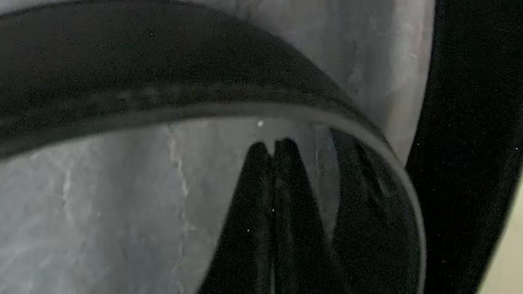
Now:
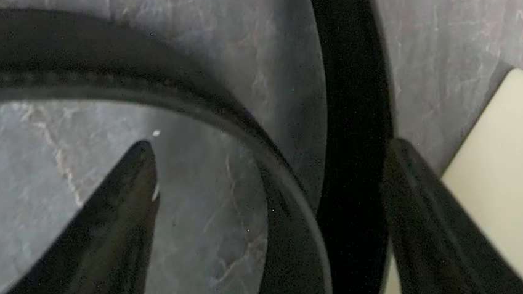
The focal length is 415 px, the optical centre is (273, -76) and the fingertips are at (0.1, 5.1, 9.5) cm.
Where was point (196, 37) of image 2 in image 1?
[307, 31]
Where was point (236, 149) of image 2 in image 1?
[326, 142]
